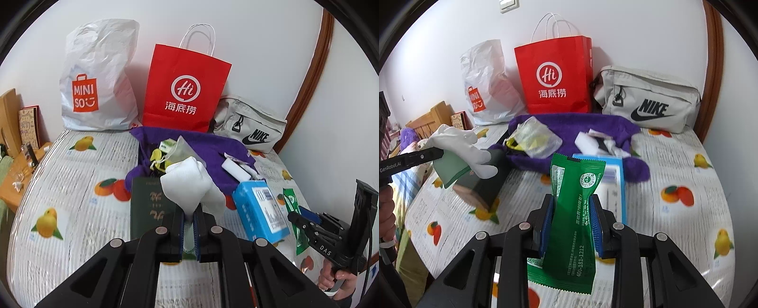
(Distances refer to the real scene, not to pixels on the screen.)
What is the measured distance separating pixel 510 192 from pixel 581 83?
353 millimetres

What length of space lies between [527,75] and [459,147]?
37.0 cm

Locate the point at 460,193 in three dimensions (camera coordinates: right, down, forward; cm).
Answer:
(-21.8, 6.4, 22.0)

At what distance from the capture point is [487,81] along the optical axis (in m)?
0.365

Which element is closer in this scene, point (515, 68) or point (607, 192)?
point (607, 192)

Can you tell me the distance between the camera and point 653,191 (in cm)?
25.1

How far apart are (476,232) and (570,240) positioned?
225 mm

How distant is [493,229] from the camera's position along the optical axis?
21.7 cm

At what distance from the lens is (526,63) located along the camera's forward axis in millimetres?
376

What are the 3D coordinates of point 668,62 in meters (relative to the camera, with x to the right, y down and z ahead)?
(0.353, -0.362, 0.354)

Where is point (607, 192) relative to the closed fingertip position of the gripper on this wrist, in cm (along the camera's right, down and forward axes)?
(4.8, 0.7, 6.7)

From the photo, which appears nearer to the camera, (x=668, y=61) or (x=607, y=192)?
(x=607, y=192)

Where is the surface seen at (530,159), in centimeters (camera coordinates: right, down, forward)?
(-8.5, -0.4, 29.2)

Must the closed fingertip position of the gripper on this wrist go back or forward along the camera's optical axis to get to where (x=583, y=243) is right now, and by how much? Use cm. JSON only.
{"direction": "back", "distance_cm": 3.0}

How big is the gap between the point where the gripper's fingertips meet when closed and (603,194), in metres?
0.079

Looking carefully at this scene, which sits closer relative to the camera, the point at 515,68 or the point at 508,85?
the point at 508,85

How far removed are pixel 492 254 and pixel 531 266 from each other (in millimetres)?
39

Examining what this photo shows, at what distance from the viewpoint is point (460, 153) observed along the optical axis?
0.151 meters

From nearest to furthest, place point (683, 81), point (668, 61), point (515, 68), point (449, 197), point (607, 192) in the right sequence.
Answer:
point (607, 192) → point (449, 197) → point (683, 81) → point (668, 61) → point (515, 68)

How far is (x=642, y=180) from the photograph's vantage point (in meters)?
0.272

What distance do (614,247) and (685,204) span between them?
0.830 feet

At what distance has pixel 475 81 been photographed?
14.19 inches

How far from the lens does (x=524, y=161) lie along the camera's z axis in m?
0.295

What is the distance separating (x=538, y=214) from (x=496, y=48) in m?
0.522

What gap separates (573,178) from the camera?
0.135m

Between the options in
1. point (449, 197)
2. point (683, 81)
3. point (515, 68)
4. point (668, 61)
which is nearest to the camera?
point (449, 197)

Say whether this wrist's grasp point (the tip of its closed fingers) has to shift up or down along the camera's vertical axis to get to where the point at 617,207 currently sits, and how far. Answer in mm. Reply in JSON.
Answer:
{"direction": "down", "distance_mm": 24}
